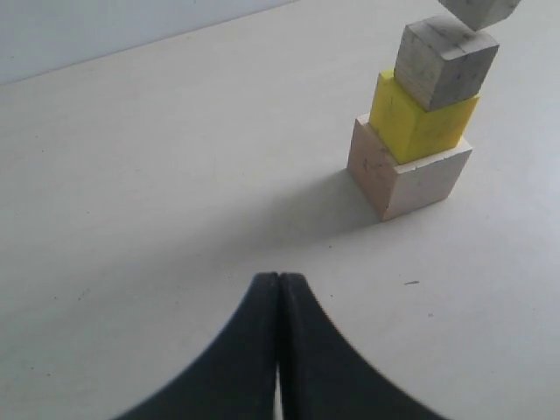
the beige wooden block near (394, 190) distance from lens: 40.1 centimeters
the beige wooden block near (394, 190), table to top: 8.0 centimeters
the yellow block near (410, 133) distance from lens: 35.8 centimeters
